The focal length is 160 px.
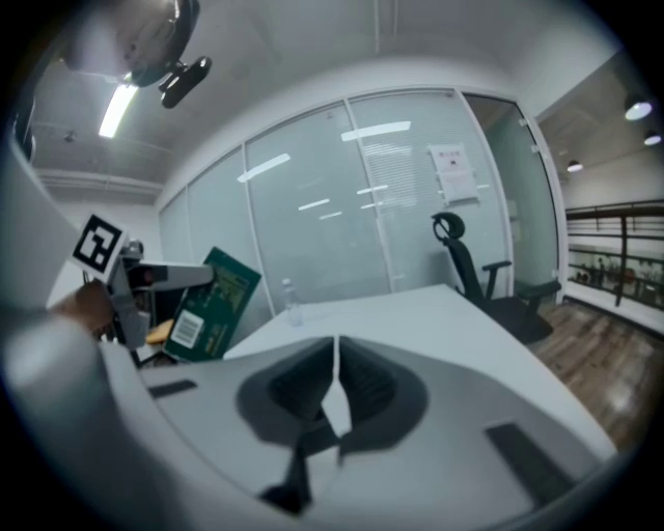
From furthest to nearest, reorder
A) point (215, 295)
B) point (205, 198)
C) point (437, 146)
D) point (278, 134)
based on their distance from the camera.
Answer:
point (205, 198), point (278, 134), point (437, 146), point (215, 295)

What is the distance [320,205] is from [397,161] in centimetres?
69.7

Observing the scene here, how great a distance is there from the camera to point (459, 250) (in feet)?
1.978

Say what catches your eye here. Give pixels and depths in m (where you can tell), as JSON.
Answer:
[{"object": "glass wall", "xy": [312, 208]}, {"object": "white barcode label", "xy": [185, 331]}, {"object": "paper notice", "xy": [453, 171], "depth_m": 0.929}]

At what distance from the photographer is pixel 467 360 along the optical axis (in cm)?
27.3

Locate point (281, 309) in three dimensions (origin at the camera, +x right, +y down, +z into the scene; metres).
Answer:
(-0.506, 0.444, 1.369)

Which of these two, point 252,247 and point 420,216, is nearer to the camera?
point 420,216

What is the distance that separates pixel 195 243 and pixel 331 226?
177.2cm

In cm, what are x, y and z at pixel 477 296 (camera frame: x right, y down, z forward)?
(67.3, 16.3, 58.0)

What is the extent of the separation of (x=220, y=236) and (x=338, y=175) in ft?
4.489

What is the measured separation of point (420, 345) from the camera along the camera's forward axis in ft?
1.285

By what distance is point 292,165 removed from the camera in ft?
3.904

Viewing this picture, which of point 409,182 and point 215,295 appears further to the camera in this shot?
point 409,182

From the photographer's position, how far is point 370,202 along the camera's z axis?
1097mm

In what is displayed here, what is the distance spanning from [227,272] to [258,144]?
169.4 cm

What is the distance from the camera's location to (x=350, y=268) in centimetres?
118.7

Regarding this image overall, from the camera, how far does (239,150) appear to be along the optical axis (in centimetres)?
129.5

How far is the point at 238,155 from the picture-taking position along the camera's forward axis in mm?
1302
